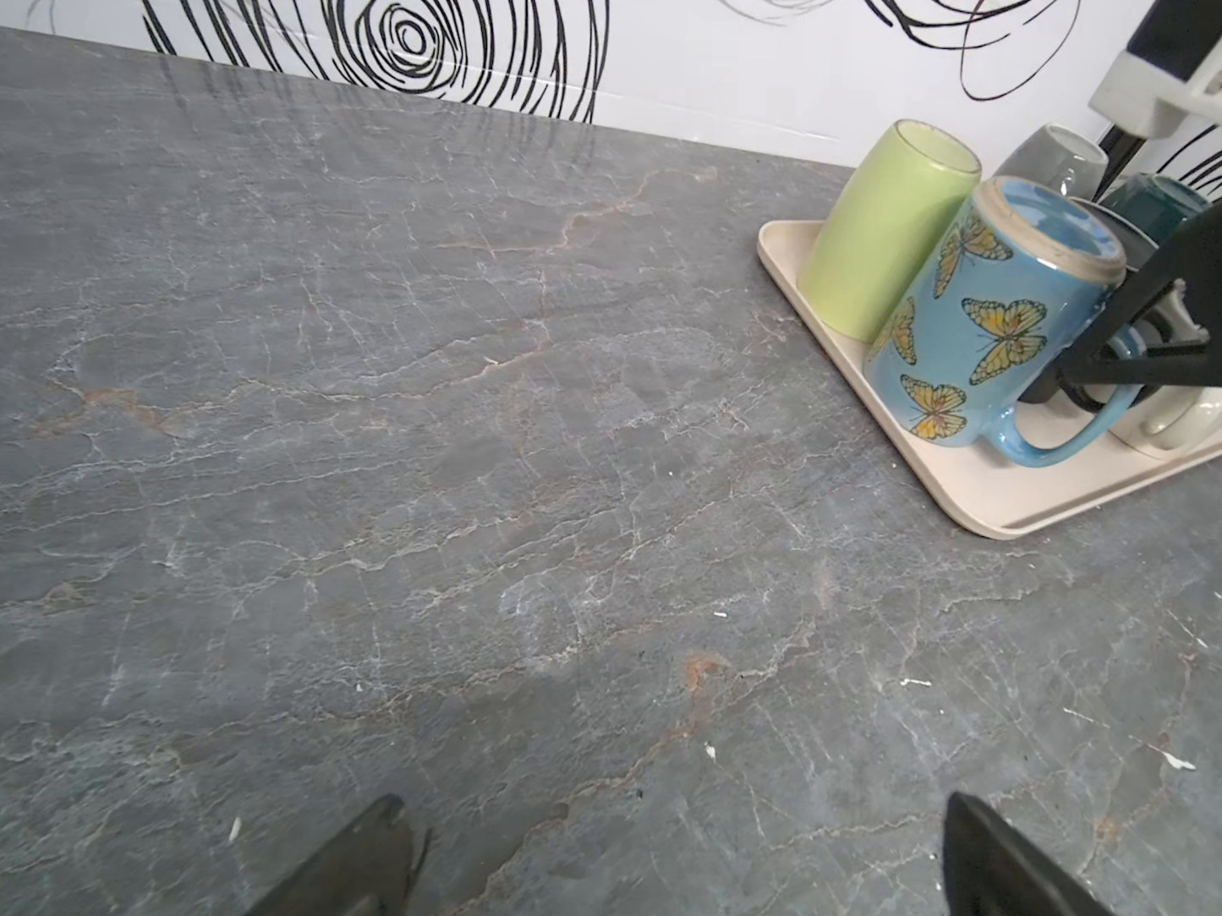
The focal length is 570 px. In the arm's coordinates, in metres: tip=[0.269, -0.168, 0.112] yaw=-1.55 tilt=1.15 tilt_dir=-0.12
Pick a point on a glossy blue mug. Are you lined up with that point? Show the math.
Glossy blue mug: pixel (1020, 273)
Where the gripper would land if lowered vertically: (580, 884)
Gap right in the picture ≈ 0.172 m
Gap up in the picture ≈ 0.225 m
Picture right, in the arm's axes = (cos(yaw), sin(yaw)) = (cos(-1.55), sin(-1.55)) = (0.021, -1.000)
Picture up, in the arm's axes = (-sin(yaw), cos(yaw)) = (1.000, 0.021)
Move = gap right * picture right + gap up * picture up = 0.172 * (0.021, -1.000) + 0.225 * (1.000, 0.021) = (0.229, -0.167) m
Goal = tip + move = (0.269, -0.168) + (0.229, -0.167) = (0.498, -0.335) m
Distance to move = sqrt(0.229^2 + (-0.167)^2) = 0.283 m
Lined up (within 0.02 m)? 0.283 >= 0.02, so no
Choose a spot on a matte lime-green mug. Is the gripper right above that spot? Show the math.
Matte lime-green mug: pixel (913, 182)
Where the gripper would land if lowered vertically: (580, 884)
Gap right in the picture ≈ 0.142 m
Gap up in the picture ≈ 0.310 m
Picture right, in the arm's axes = (cos(yaw), sin(yaw)) = (cos(-1.55), sin(-1.55)) = (0.021, -1.000)
Picture up, in the arm's axes = (-sin(yaw), cos(yaw)) = (1.000, 0.021)
Move = gap right * picture right + gap up * picture up = 0.142 * (0.021, -1.000) + 0.310 * (1.000, 0.021) = (0.313, -0.135) m
Goal = tip + move = (0.269, -0.168) + (0.313, -0.135) = (0.582, -0.303) m
Distance to move = sqrt(0.313^2 + (-0.135)^2) = 0.341 m
Lined up (within 0.02 m)? 0.341 >= 0.02, so no
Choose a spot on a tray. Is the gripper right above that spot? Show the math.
Tray: pixel (1003, 499)
Where the gripper would land if lowered vertically: (580, 884)
Gap right in the picture ≈ 0.230 m
Gap up in the picture ≈ 0.183 m
Picture right, in the arm's axes = (cos(yaw), sin(yaw)) = (cos(-1.55), sin(-1.55)) = (0.021, -1.000)
Picture up, in the arm's axes = (-sin(yaw), cos(yaw)) = (1.000, 0.021)
Move = gap right * picture right + gap up * picture up = 0.230 * (0.021, -1.000) + 0.183 * (1.000, 0.021) = (0.188, -0.226) m
Goal = tip + move = (0.269, -0.168) + (0.188, -0.226) = (0.457, -0.394) m
Distance to move = sqrt(0.188^2 + (-0.226)^2) = 0.294 m
Lined up (within 0.02 m)? 0.294 >= 0.02, so no
